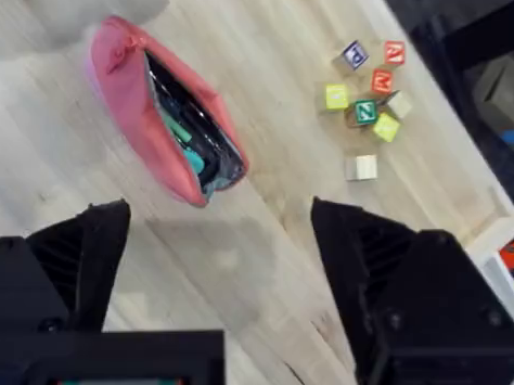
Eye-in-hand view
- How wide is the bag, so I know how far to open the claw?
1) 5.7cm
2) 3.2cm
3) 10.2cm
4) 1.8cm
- 3)
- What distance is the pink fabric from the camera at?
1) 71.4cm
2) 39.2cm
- 2)
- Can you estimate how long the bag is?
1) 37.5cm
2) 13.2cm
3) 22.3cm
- 3)
